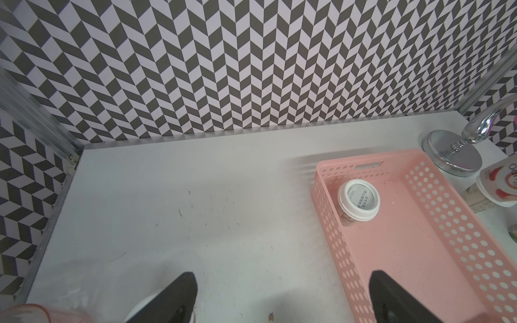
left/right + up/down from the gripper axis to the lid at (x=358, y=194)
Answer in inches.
6 in to the right, 4 in down
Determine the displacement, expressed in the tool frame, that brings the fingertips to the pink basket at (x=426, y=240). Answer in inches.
12 in to the right, 8 in down, 8 in forward
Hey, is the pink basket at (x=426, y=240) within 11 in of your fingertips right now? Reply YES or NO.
NO
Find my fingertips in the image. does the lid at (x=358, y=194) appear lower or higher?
higher
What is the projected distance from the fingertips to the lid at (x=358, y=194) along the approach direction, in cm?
21 cm
